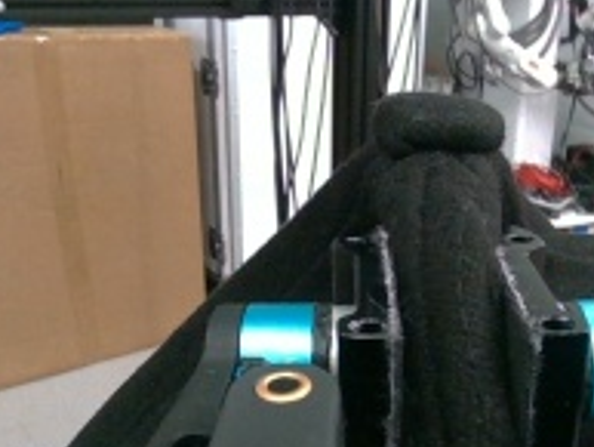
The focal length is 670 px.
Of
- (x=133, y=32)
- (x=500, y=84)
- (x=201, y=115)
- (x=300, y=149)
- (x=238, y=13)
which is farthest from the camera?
(x=500, y=84)

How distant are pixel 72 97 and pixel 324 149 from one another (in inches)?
25.52

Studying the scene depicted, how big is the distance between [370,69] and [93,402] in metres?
1.114

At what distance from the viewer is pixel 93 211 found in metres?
1.781

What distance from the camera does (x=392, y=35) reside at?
1.252m

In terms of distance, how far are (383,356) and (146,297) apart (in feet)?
6.243

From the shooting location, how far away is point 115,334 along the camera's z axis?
6.276 ft

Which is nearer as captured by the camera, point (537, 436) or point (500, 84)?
point (537, 436)

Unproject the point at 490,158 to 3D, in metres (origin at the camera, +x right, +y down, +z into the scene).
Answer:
(0.042, -0.014, 0.142)

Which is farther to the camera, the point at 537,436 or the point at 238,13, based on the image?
the point at 238,13

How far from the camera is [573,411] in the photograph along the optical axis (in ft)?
0.251

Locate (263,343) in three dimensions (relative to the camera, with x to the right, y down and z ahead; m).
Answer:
(-0.004, 0.015, 0.082)

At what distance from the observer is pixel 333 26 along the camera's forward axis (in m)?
1.227

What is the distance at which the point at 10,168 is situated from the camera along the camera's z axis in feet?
5.434

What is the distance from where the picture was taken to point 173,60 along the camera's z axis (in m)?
1.772

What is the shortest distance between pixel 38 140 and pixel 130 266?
1.348 feet

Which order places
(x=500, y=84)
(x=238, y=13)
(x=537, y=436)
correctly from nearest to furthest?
(x=537, y=436), (x=238, y=13), (x=500, y=84)

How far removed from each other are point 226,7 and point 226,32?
0.663m

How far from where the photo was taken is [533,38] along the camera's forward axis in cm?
267.2

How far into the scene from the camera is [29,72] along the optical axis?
63.33 inches

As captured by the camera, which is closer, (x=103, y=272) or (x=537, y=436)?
(x=537, y=436)

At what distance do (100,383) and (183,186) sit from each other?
0.573m

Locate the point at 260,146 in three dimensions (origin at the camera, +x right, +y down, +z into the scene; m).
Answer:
(-0.092, -0.203, 1.798)
